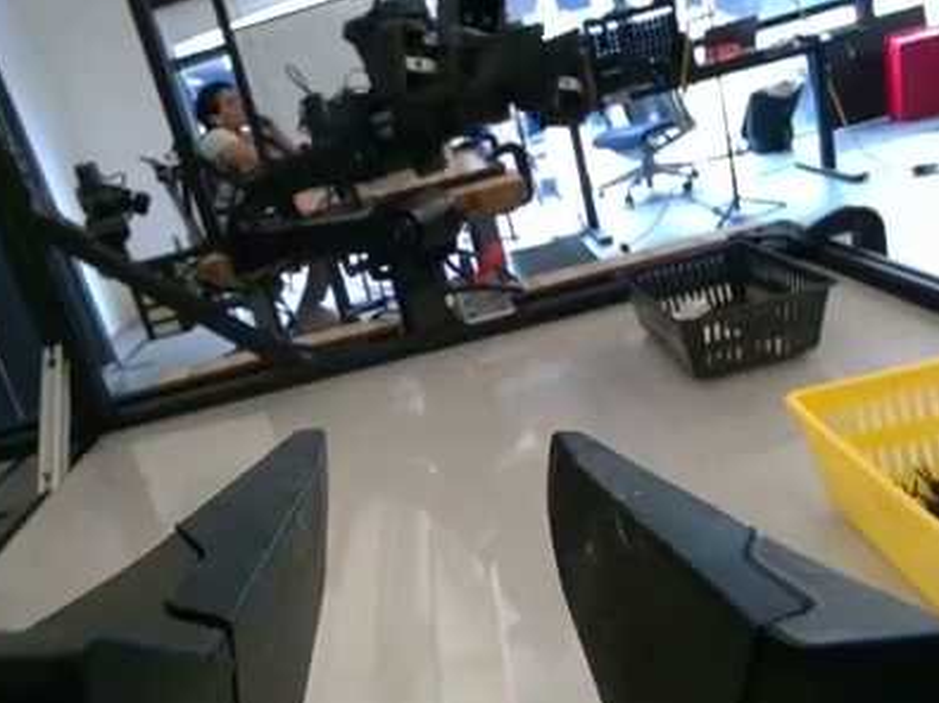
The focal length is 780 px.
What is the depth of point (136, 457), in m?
0.739
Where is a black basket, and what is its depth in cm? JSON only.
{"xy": [733, 267], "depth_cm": 69.6}
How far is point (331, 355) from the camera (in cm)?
82.3
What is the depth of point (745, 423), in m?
0.470
